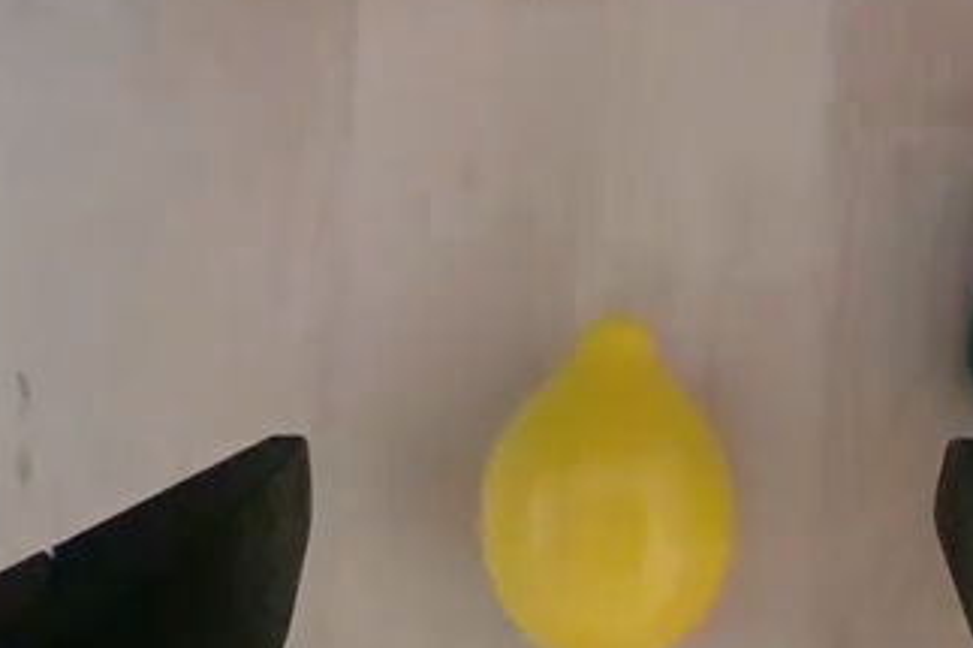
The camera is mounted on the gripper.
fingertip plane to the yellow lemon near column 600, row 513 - 3.8 centimeters.
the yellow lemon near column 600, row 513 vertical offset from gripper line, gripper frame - Down: 2.7 centimeters.
